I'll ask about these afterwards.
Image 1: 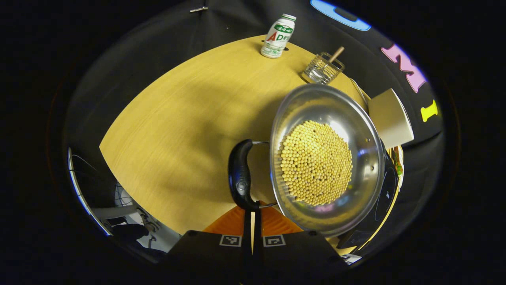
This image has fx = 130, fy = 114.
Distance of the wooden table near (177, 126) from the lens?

Roughly 6.9 in.

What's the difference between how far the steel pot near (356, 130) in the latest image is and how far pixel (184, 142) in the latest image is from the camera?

1.8 in.

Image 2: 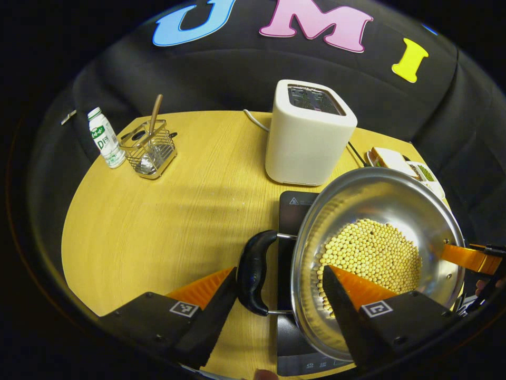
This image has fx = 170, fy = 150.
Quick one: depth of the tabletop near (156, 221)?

Around 8.9 in.

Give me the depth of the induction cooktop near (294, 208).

The camera is 8.1 in from the induction cooktop near (294, 208).

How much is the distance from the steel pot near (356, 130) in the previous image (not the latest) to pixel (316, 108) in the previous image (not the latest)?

Roughly 4.6 in.

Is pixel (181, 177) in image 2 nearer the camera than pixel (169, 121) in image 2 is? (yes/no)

Yes.

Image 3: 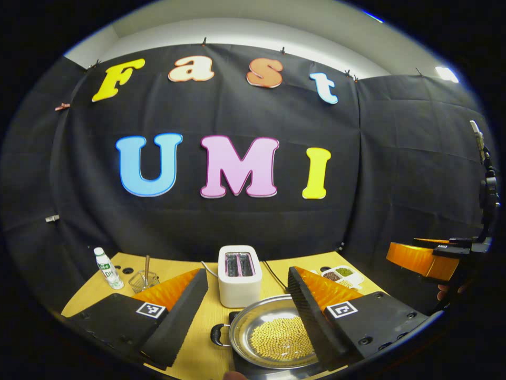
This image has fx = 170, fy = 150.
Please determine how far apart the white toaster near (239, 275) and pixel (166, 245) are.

Around 19.5 in, point to point.

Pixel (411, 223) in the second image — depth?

The depth is 6.7 in.

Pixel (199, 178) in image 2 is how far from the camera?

That's 11.0 in.

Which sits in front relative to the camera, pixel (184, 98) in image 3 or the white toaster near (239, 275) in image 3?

The nearer one is the white toaster near (239, 275) in image 3.

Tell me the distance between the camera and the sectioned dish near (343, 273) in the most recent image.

It's 18.8 in away.

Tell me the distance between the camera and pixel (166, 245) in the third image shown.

Somewhere near 26.9 in.

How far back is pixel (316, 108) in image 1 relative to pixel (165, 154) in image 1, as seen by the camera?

About 2.5 in.

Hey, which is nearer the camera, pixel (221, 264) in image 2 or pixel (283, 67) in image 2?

Pixel (221, 264) in image 2 is nearer the lens.

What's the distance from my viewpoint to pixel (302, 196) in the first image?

Depth: 7.0 in.

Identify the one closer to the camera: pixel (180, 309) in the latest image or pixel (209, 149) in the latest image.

Pixel (180, 309) in the latest image, it seems.

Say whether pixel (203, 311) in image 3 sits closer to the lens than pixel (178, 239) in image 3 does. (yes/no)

Yes.

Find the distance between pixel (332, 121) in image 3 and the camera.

Roughly 30.6 in.

